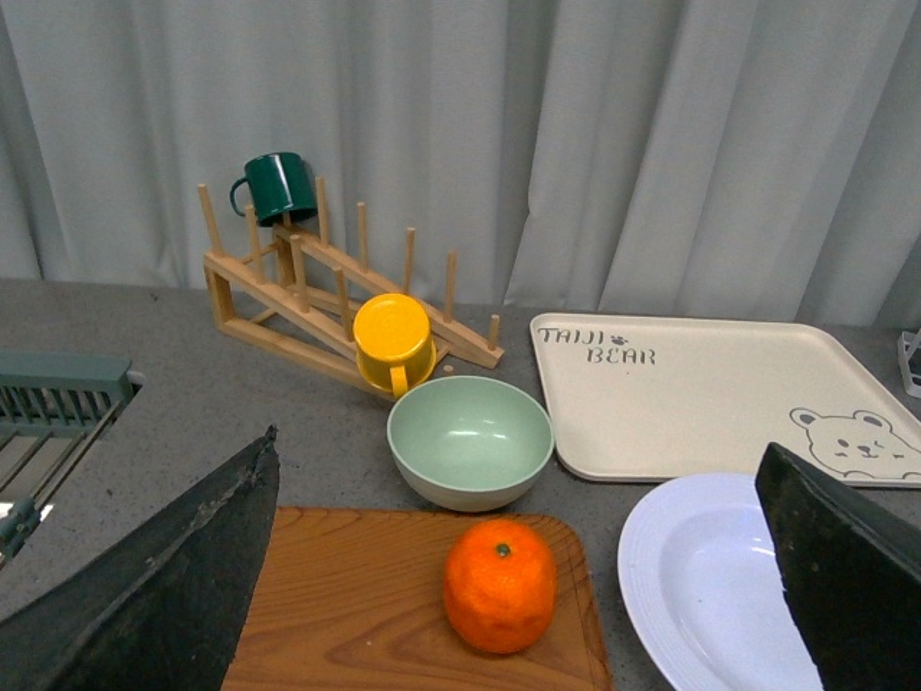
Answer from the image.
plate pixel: (705, 590)
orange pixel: (500, 585)
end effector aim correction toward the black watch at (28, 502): black watch not visible
